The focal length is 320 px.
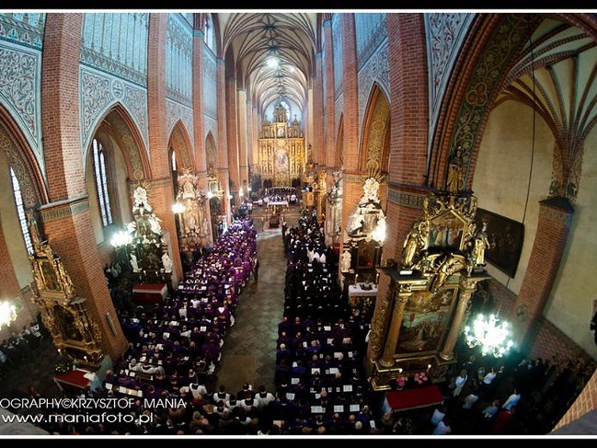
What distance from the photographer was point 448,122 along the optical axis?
5909 millimetres

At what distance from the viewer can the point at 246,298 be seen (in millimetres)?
13741

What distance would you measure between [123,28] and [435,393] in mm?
14393

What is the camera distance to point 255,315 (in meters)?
12.4

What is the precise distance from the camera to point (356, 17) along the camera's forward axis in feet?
38.7

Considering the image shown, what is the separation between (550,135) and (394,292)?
673 centimetres

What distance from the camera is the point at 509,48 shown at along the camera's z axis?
5078 mm

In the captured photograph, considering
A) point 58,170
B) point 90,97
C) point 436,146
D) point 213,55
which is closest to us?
point 436,146

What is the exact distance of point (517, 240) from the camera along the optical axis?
33.6 ft

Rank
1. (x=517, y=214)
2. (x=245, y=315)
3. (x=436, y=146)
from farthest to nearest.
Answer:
(x=245, y=315)
(x=517, y=214)
(x=436, y=146)

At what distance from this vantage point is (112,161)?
1632 cm

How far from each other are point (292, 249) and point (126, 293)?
28.9 feet

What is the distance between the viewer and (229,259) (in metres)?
15.8

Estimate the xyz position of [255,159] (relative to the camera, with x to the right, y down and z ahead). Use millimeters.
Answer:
(-6195, -9152, 45364)

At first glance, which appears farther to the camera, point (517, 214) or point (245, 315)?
point (245, 315)

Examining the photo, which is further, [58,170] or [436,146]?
[58,170]

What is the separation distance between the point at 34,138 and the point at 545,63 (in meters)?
11.3

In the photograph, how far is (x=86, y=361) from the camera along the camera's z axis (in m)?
8.55

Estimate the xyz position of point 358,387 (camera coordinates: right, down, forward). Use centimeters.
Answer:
(142, 390, 766)

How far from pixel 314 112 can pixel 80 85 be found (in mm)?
18242

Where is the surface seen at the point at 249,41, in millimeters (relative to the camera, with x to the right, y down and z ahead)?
(-4525, -16803, 29396)

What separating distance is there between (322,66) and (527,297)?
714 inches
